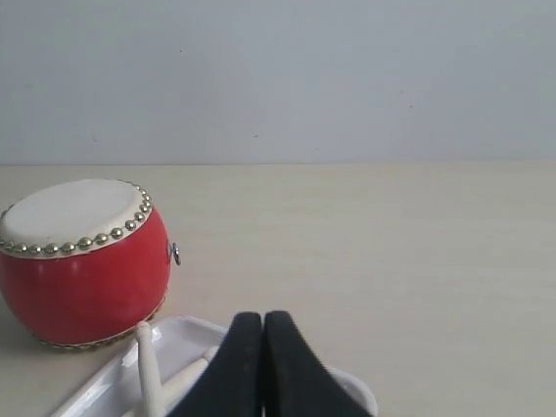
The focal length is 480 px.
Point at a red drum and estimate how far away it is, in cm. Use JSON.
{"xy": [83, 263], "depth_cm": 35.5}
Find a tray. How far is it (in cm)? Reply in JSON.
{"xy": [93, 399], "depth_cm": 34.8}
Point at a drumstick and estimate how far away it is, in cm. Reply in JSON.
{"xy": [149, 381], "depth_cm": 33.0}
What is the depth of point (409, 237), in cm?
51.3
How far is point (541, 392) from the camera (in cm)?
33.1
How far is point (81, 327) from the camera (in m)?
0.38
